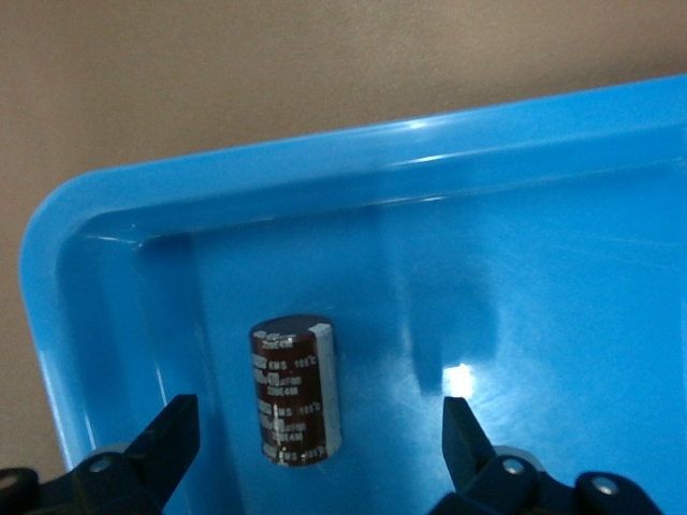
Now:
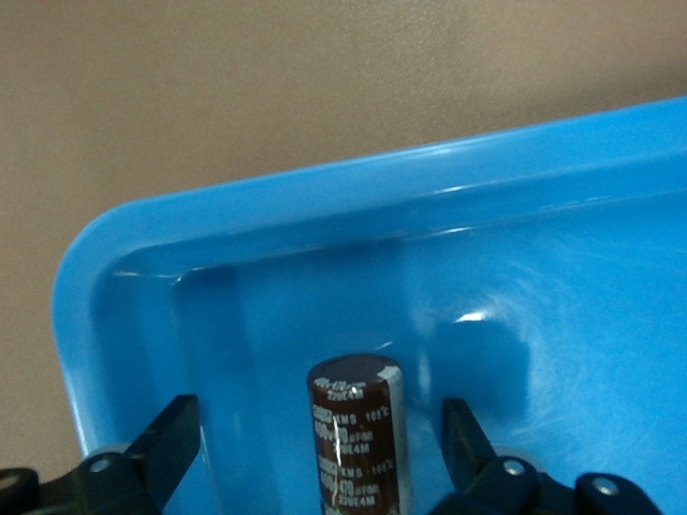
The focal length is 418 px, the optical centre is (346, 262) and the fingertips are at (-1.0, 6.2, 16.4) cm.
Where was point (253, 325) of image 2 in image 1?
[207, 287]
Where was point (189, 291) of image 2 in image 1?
[148, 255]
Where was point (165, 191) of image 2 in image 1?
[130, 164]
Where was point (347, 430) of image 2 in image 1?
[278, 375]
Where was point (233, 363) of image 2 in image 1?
[188, 322]
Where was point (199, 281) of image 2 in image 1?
[158, 246]
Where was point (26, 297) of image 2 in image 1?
out of view
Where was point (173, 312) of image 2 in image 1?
[133, 276]
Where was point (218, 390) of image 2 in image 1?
[175, 347]
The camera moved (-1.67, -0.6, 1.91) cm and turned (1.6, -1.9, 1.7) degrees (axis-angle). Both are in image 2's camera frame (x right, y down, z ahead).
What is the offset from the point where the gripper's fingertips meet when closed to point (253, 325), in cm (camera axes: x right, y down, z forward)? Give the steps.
In image 1: (207, 287)
Lens distortion: small
Without the rotation = (207, 287) rotated by (-1.6, 1.9, -1.7) degrees = (223, 302)
Parallax in x = 223 - 253 = -30 px
Pixels from centre = 223 - 346 = -123 px
Depth = (focal length · move right - pixels from centre · move ahead) / parallax = (418 · (-1.67) - (-123) · 1.91) / (-30) = (-698.06 - (-234.93)) / (-30) = -463.13 / (-30) = 15.4 cm
Right of the camera = (x - centre x) · depth / focal length = (253 - 346) · 15.4 / 418 = -3.4 cm
Down from the camera = (y - centre y) · depth / focal length = (325 - 262) · 15.4 / 418 = 2.3 cm
Offset = (right, down, depth) - fingertips = (-3.4, 2.3, 15.4) - (-1.0, 6.2, 16.4) = (-2.4, -3.9, -1.0) cm
Between the fingers? no
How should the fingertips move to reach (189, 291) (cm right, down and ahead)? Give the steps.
In image 1: (148, 255)
Lens distortion: small
Without the rotation = (148, 255) rotated by (-1.6, 1.9, -1.7) degrees = (165, 272)
Parallax in x = 165 - 189 = -24 px
Pixels from centre = 165 - 346 = -181 px
Depth = (focal length · move right - pixels from centre · move ahead) / parallax = (418 · (-1.67) - (-181) · 1.91) / (-24) = (-698.06 - (-345.71)) / (-24) = -352.35 / (-24) = 14.7 cm
Right of the camera = (x - centre x) · depth / focal length = (189 - 346) · 14.7 / 418 = -5.5 cm
Down from the camera = (y - centre y) · depth / focal length = (291 - 262) · 14.7 / 418 = 1.0 cm
Offset = (right, down, depth) - fingertips = (-5.5, 1.0, 14.7) - (-1.0, 6.2, 16.4) = (-4.5, -5.2, -1.7) cm
Between the fingers? no
